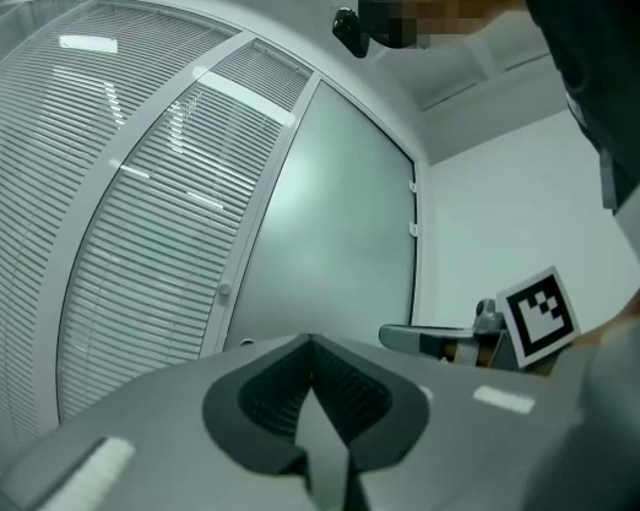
Input: Range to the door at column 339, row 242? Roughly is fine. Reply in plain English.
Output: The distance between the lens and the door at column 339, row 242 is 66cm.
Input: Range to pixel column 362, row 319? Roughly is fine. Reply in plain English.
Output: The distance between the lens and pixel column 362, row 319 is 67cm.
Input: Range to pixel column 236, row 272? Roughly is fine. Reply in plain English.
Output: The distance between the lens and pixel column 236, row 272 is 46cm.
Input: Range to pixel column 297, row 216? Roughly is fine. Reply in plain English.
Output: The distance between the lens and pixel column 297, row 216 is 58cm.
Input: Range to pixel column 237, row 267? Roughly is fine. Reply in plain English.
Output: The distance between the lens and pixel column 237, row 267 is 46cm.
Input: Range to pixel column 266, row 121? Roughly is fine. Reply in plain English.
Output: The distance between the lens and pixel column 266, row 121 is 54cm.
